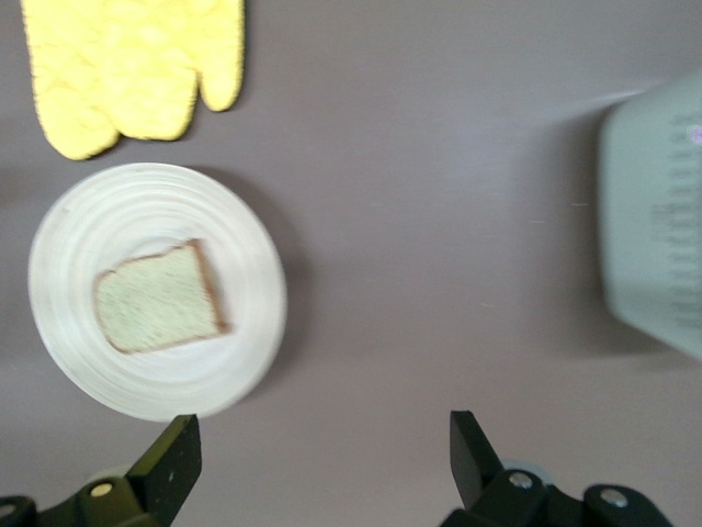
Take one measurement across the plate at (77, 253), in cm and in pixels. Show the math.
True size ≈ 30.9 cm
Opposite edges: (31, 303), (284, 279)
Size in pixels = √((284 − 31)² + (303 − 279)²) = 254 px
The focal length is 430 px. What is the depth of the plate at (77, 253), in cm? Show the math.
Depth = focal length × true size / size in pixels = 430 × 30.9 / 254 = 52.3 cm
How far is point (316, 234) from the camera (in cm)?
49.4
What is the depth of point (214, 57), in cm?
45.4
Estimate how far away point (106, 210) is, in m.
0.480
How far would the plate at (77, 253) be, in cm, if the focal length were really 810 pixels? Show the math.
Depth = focal length × true size / size in pixels = 810 × 30.9 / 254 = 98.5 cm
